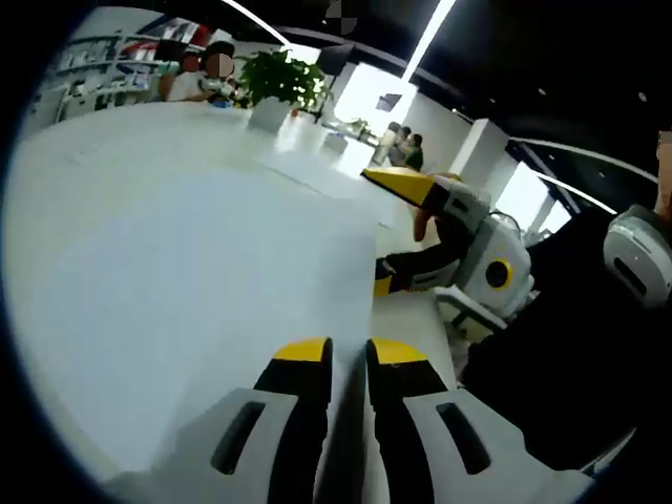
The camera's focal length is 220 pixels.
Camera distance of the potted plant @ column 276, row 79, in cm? about 57.0 cm
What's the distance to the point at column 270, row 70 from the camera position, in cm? about 54.0 cm
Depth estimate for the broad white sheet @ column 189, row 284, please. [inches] about 4.7 in
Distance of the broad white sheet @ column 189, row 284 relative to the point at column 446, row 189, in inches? about 7.6 in
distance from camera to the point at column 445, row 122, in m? about 4.855 m
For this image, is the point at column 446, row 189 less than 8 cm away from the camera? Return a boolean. false
